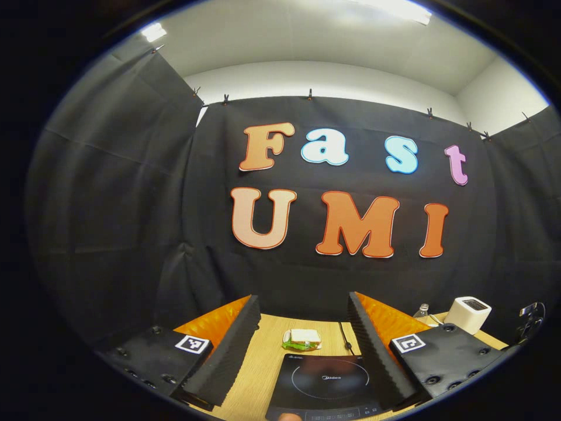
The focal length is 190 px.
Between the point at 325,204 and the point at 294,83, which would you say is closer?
the point at 325,204

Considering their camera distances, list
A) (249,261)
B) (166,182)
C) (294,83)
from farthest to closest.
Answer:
(294,83) > (249,261) > (166,182)

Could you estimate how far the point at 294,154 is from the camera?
840 mm

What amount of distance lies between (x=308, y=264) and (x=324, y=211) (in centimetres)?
27.6

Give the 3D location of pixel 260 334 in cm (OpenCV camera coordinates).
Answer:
(-9.0, 54.2, 57.4)

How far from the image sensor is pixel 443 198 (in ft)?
2.167

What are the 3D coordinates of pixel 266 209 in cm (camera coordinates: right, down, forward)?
(-6.3, -0.4, 85.1)

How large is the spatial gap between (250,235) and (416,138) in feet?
3.324

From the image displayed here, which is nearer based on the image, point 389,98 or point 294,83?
point 389,98

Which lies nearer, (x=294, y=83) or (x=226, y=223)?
(x=226, y=223)

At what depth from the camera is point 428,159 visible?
2.245 feet

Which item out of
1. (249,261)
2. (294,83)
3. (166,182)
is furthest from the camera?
(294,83)

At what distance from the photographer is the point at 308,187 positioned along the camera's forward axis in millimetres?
813

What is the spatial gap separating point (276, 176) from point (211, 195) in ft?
1.163

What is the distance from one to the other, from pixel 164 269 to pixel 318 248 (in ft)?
2.296

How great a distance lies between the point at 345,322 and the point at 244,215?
0.782 meters

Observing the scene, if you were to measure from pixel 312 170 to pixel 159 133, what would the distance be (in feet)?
2.460

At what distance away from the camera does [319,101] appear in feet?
2.821

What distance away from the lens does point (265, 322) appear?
2.215ft

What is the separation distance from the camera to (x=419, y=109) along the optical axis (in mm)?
819

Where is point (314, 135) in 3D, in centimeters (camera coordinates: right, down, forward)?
(15.8, -41.2, 82.4)

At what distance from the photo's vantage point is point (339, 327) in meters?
0.640

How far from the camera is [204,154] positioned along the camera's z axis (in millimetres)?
902
